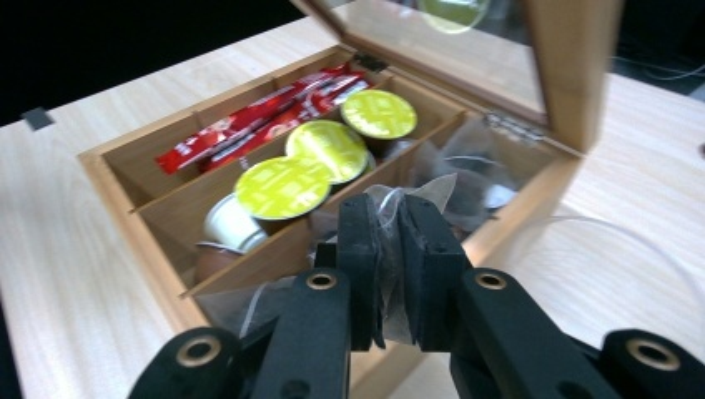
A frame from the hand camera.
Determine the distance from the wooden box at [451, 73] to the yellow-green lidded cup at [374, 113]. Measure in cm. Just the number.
5.9
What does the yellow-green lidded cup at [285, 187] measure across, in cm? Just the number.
5.3
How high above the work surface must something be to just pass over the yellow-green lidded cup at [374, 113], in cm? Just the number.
7.9
